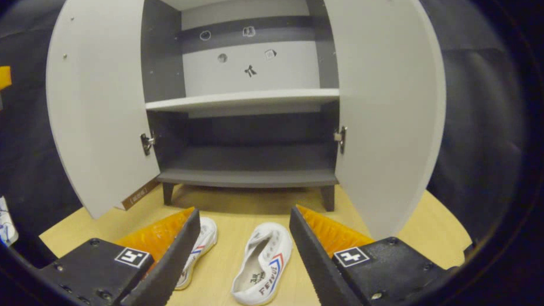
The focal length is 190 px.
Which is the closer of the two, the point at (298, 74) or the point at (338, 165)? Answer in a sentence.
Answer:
Of the two, the point at (298, 74) and the point at (338, 165), the one nearest the camera is the point at (338, 165).
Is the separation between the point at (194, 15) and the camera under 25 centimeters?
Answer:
No
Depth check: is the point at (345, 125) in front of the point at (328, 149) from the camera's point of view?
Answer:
Yes
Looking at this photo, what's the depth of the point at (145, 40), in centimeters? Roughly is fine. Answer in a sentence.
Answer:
The z-distance from the camera to the point at (145, 40) is 33 centimeters.
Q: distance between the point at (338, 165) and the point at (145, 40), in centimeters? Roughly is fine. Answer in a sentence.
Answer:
The distance from the point at (338, 165) to the point at (145, 40) is 61 centimeters.
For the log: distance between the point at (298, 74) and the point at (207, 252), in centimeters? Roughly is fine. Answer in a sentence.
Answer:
In the real scene, the point at (298, 74) and the point at (207, 252) are separated by 64 centimeters, point to point.
